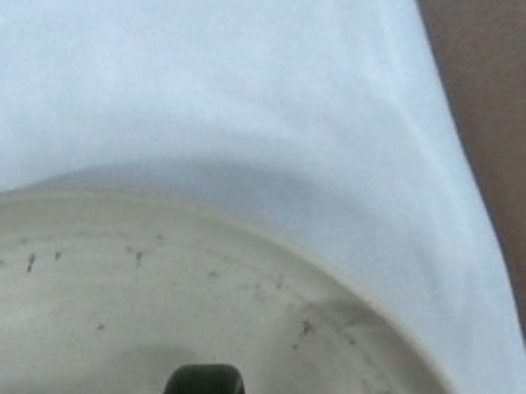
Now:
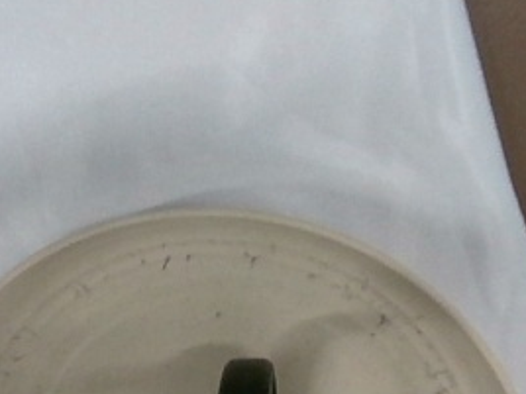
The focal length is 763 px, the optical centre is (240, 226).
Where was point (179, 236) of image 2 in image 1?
[44, 228]
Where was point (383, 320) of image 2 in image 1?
[307, 328]
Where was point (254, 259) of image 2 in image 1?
[139, 255]
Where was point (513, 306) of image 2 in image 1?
[472, 306]
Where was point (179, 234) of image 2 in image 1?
[43, 226]
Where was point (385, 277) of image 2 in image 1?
[307, 273]
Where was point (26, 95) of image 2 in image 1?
out of view
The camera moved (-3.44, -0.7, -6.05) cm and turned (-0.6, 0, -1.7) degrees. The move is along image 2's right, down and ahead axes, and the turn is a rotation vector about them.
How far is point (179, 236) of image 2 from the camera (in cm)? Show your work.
Match in image 1: (44, 228)
Lens distortion: small
Corrected for the turn = (44, 228) rotated by (0.6, 0, 1.7) degrees = (44, 214)
Disparity in x = 44 - 179 = -135 px
Pixels from centre = 44 - 240 = -196 px
Depth = (focal length * move right - pixels from centre * move ahead) / disparity = (763 * (-3.44) - (-196) * (-6.05)) / (-135) = (-2624.72 - 1185.8) / (-135) = -3810.52 / (-135) = 28.2 cm
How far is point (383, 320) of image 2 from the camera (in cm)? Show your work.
Match in image 1: (307, 328)
Lens distortion: small
Corrected for the turn = (307, 328) rotated by (0.6, 0, 1.7) degrees = (304, 322)
Disparity in x = 304 - 383 = -79 px
Pixels from centre = 304 - 240 = 64 px
Depth = (focal length * move right - pixels from centre * move ahead) / disparity = (763 * (-3.44) - 64 * (-6.05)) / (-79) = (-2624.72 - (-387.2)) / (-79) = -2237.52 / (-79) = 28.3 cm
